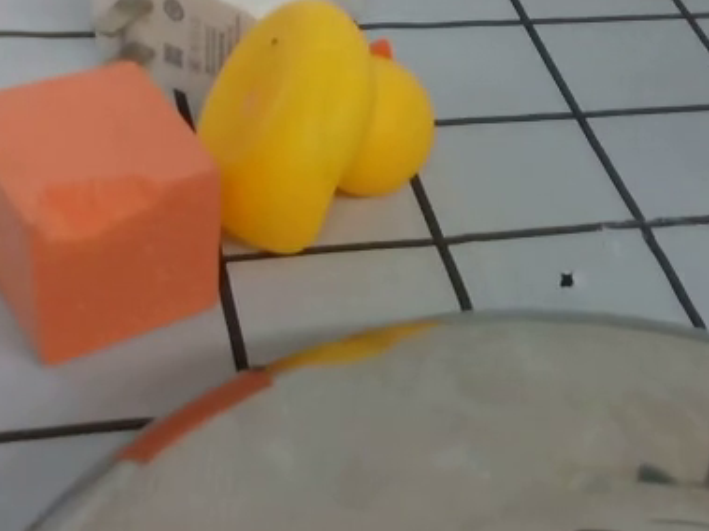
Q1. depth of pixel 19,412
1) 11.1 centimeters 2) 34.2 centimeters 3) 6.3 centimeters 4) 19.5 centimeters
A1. 4

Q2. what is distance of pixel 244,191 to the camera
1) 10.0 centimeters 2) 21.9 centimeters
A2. 2

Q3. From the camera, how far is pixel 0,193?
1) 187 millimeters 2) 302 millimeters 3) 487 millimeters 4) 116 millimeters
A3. 1

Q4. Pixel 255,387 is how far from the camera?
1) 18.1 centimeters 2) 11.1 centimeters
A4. 1

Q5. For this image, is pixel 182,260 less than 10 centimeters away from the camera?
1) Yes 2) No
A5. 2

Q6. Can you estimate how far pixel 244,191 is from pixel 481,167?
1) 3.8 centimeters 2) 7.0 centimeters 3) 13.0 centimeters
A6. 2

